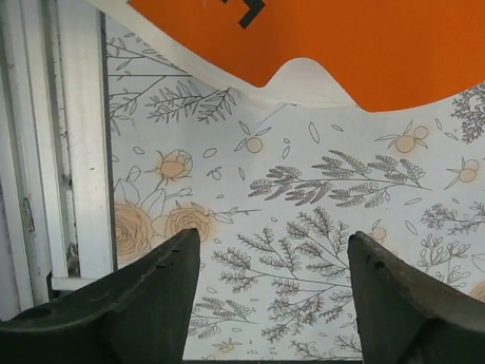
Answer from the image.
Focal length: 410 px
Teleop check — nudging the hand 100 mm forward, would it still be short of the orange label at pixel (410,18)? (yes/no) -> no
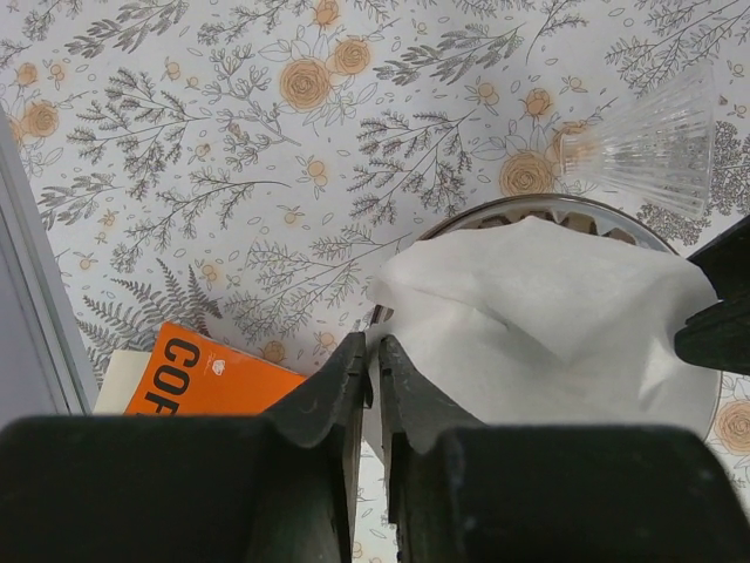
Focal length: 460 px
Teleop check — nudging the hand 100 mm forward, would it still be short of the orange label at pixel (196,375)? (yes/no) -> no
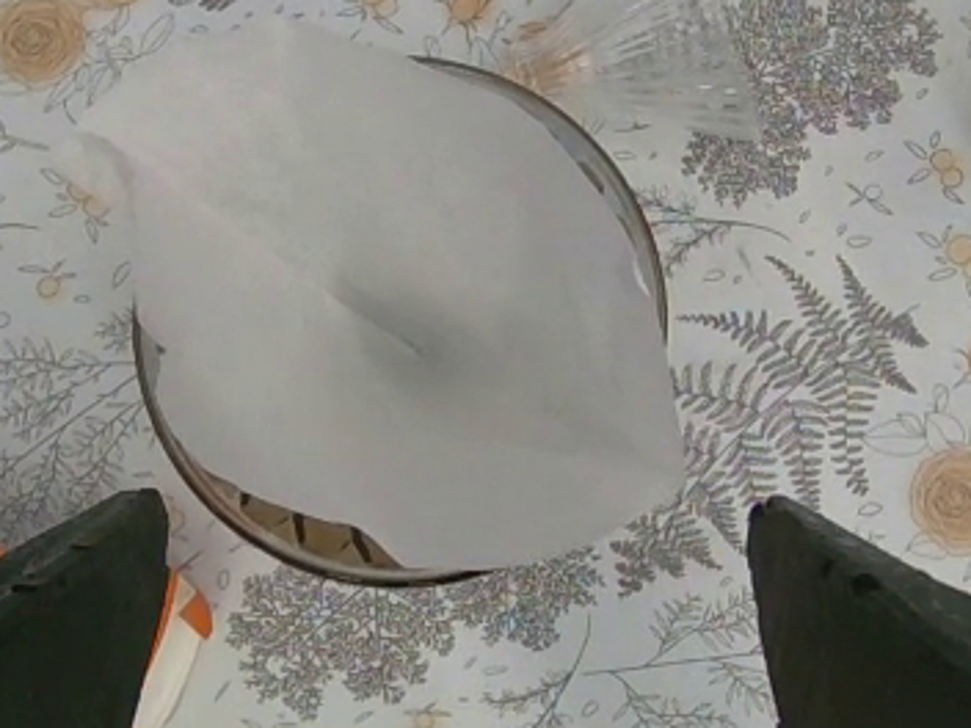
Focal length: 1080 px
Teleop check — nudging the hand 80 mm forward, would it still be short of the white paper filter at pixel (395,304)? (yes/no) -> no
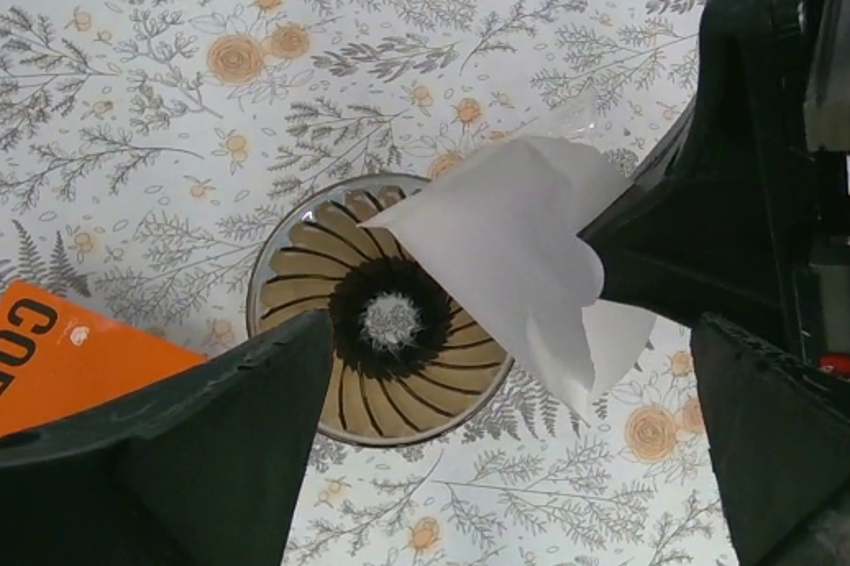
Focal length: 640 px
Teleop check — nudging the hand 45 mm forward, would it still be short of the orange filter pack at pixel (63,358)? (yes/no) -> yes
